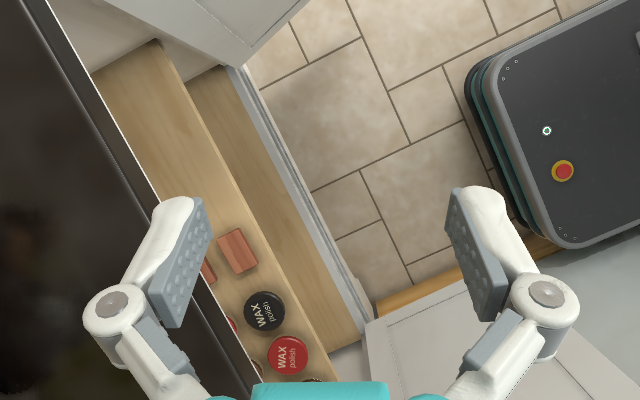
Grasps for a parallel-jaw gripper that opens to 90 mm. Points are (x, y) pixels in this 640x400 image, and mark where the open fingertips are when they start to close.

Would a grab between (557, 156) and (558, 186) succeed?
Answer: Yes

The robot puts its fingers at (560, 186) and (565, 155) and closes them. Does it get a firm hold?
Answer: Yes

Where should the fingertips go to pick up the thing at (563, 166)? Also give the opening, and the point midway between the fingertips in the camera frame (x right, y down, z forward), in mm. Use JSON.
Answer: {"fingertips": [[559, 183], [567, 158]], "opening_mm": 58, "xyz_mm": [540, -64, 900]}

